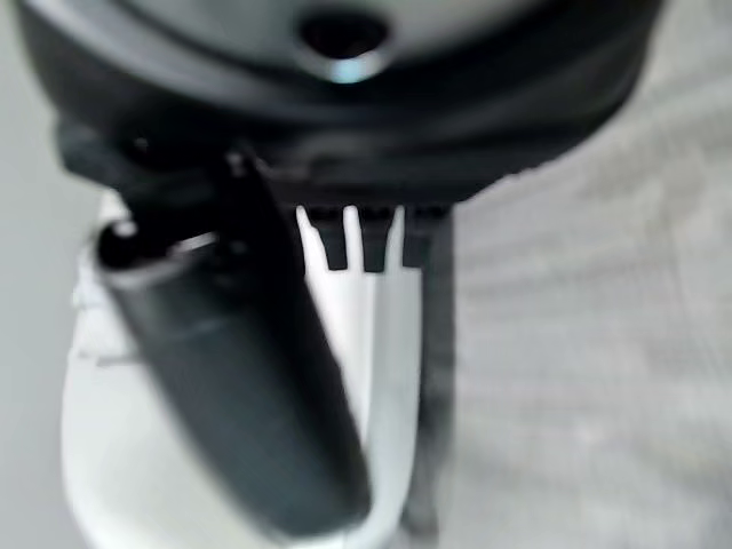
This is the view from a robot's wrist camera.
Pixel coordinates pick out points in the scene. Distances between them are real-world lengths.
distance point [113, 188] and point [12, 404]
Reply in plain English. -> About 111.9 cm, straight-line.
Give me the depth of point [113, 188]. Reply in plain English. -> 5.2 cm from the camera.
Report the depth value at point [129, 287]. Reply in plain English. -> I'd say 5.1 cm.
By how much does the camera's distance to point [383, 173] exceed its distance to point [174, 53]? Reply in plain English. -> I'd say 2.4 cm.
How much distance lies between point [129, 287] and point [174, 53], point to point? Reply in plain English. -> ~3.2 cm
